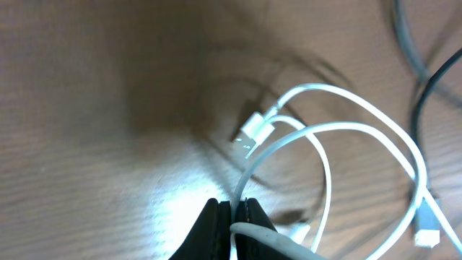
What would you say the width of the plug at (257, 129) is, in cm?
1.5
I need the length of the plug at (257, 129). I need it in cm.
2.4
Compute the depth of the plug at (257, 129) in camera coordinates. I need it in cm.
14.2
